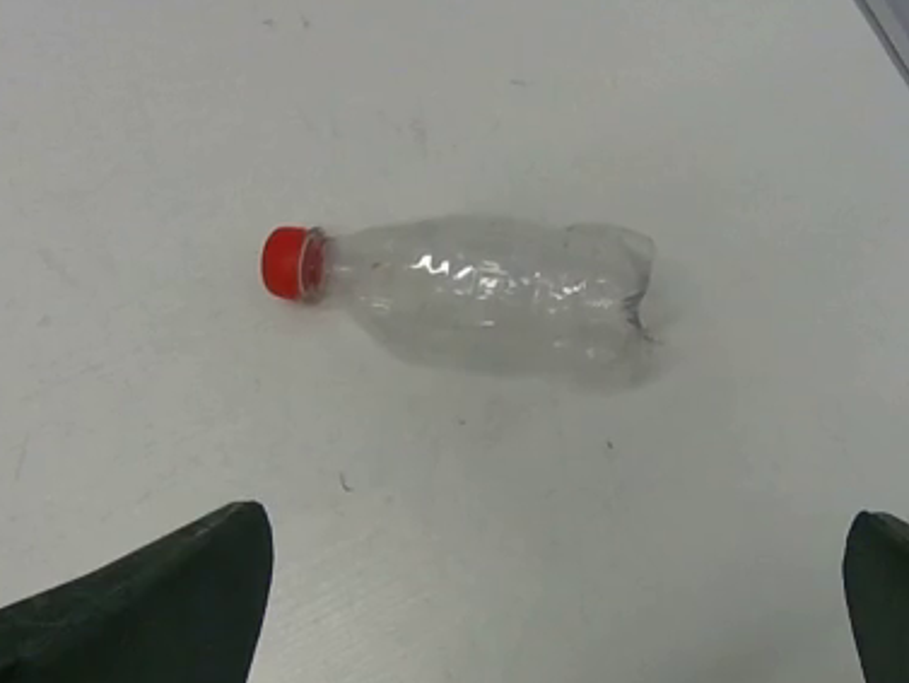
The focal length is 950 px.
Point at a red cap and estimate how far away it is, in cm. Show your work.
Pixel: (295, 252)
Endpoints: (292, 228), (292, 300)
Span in pixels = 300 - 228 = 72 px
True span ~ 2.9 cm
Distance from the camera = focal length * true span / span in pixels = 950 * 2.9 / 72 = 38.3 cm
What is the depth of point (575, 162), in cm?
44.1
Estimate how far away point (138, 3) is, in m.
0.439
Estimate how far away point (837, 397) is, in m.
0.425
